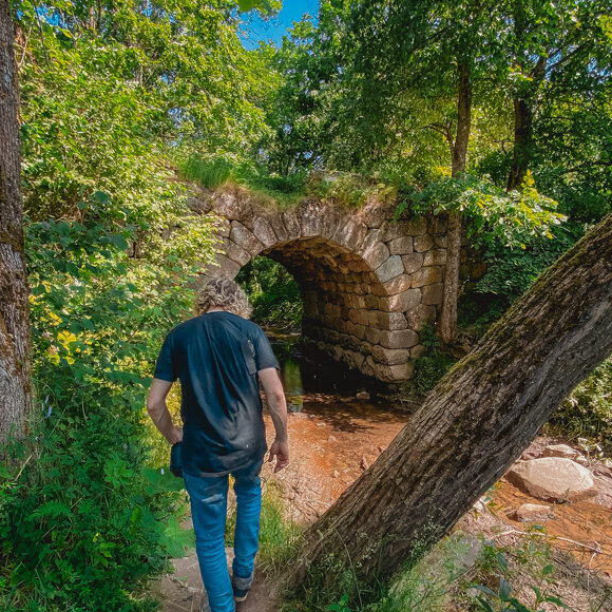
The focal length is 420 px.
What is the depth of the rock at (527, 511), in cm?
323.2
